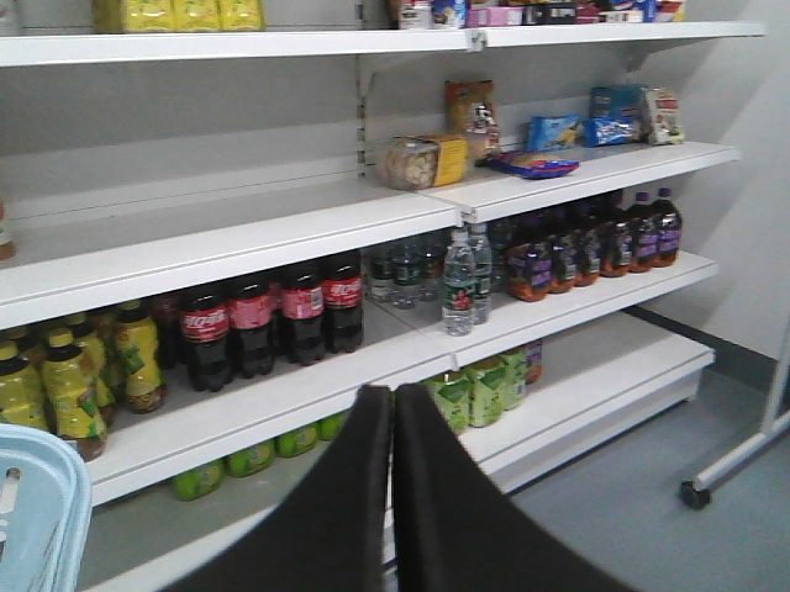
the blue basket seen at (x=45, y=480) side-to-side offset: 8 in to the left
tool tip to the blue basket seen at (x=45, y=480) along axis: 8 in
